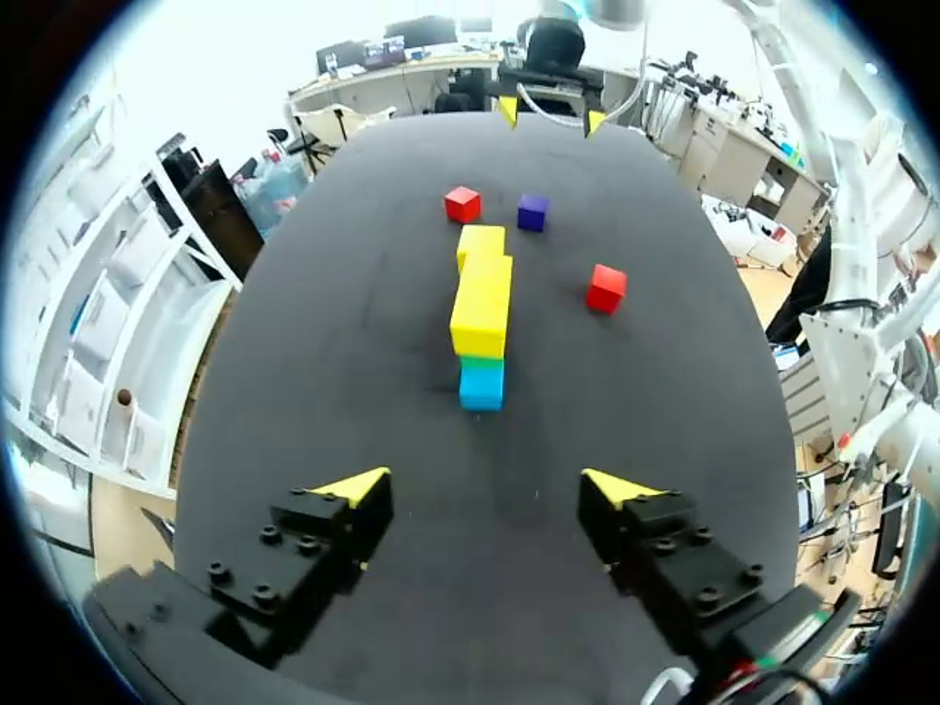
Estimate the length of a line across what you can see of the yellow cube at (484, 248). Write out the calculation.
Actual size ≈ 3.1 cm
Edge pixels: (457, 248), (503, 248)
Apparent size = 503 - 457 = 46 px
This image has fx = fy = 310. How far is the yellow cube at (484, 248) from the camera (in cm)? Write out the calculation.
Depth = focal length * actual size / apparent size = 310 * 3.1 / 46 = 20.9 cm
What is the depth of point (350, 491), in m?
0.093
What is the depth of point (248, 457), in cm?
22.0
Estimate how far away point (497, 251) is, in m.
0.201
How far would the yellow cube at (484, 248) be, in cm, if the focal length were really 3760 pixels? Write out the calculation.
Depth = focal length * actual size / apparent size = 3760 * 3.1 / 46 = 253.4 cm
